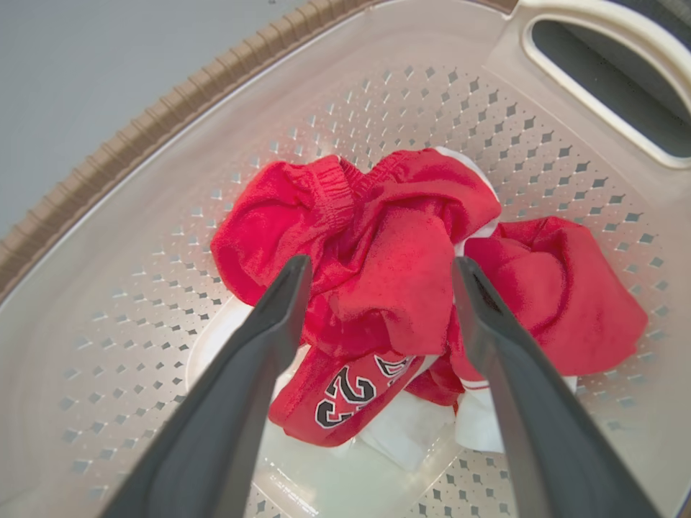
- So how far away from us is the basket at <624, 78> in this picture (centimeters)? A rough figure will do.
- 29 cm.
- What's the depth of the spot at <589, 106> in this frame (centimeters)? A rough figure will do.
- 16 cm.
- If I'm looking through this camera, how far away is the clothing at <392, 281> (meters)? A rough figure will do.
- 0.17 m.
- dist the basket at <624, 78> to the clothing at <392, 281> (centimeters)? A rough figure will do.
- 31 cm.
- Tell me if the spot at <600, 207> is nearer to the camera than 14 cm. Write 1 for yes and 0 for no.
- 0
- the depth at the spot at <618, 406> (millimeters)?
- 169 mm.
